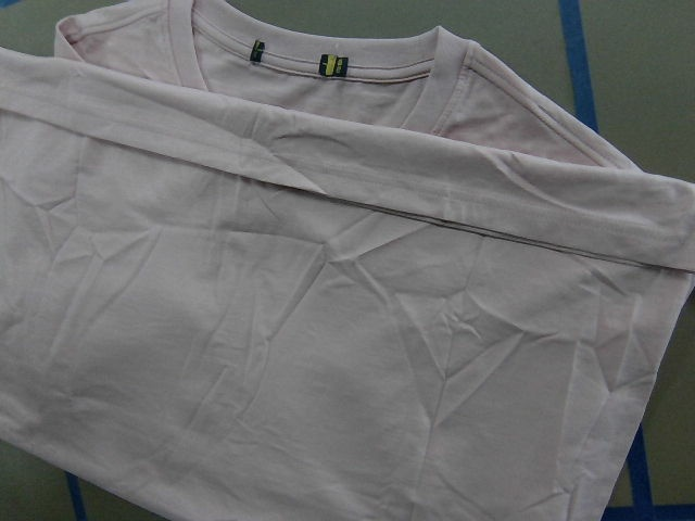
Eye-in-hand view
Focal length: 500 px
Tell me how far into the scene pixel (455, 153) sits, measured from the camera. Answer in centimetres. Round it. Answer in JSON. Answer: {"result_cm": 29}
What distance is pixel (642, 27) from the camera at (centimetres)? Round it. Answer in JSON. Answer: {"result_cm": 26}
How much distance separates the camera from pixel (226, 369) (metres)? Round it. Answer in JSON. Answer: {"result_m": 0.34}
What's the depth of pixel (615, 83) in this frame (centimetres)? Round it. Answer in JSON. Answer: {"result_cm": 27}
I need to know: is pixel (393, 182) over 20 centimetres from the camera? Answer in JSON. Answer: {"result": true}
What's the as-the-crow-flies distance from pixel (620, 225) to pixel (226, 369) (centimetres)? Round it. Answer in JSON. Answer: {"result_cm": 26}
